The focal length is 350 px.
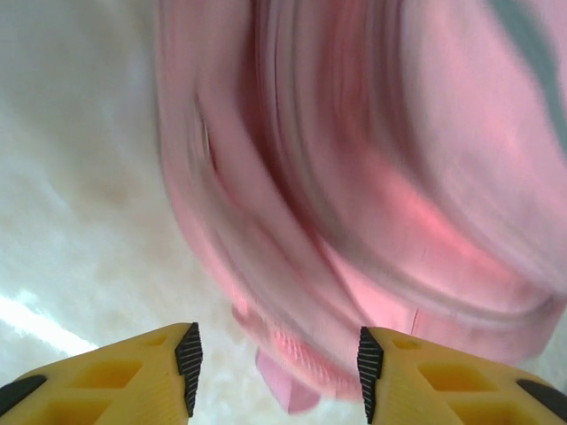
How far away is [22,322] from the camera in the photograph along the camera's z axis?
146 mm

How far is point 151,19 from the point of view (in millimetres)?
140

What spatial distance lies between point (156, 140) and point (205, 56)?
4.2 centimetres

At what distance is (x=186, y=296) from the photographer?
18.3 centimetres

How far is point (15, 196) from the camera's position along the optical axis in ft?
0.434

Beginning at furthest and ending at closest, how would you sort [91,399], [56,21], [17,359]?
[17,359] → [56,21] → [91,399]

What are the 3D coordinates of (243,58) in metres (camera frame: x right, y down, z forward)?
(-0.015, -0.067, 0.148)

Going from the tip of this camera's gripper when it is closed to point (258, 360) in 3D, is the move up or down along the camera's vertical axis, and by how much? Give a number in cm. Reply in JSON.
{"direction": "down", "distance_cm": 5.9}

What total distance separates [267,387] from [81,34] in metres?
0.223

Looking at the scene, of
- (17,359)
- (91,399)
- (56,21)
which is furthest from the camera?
(17,359)

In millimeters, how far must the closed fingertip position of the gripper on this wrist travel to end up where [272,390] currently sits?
169

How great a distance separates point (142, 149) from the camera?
152mm

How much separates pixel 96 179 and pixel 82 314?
63 millimetres

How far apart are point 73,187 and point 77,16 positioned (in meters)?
0.064

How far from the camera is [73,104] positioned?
0.134m

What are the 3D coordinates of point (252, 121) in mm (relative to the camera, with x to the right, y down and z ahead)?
(-11, -41, 152)

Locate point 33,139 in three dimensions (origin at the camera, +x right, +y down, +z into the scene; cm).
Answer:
(-9.2, -2.9, 13.0)

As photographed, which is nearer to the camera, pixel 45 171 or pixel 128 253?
pixel 45 171

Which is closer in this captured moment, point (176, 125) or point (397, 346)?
point (397, 346)

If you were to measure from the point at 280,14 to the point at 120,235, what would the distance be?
0.115 m

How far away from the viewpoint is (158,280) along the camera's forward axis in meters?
0.172

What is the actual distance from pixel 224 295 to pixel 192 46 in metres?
0.126

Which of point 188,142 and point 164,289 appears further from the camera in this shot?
point 164,289

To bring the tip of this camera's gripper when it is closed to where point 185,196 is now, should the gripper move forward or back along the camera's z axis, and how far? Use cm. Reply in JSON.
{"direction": "forward", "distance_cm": 6.4}

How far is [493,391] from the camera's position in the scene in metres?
0.061

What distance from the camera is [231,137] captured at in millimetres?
149

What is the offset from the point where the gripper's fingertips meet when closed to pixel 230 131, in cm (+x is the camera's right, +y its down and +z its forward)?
(-2.1, -7.0, 5.6)
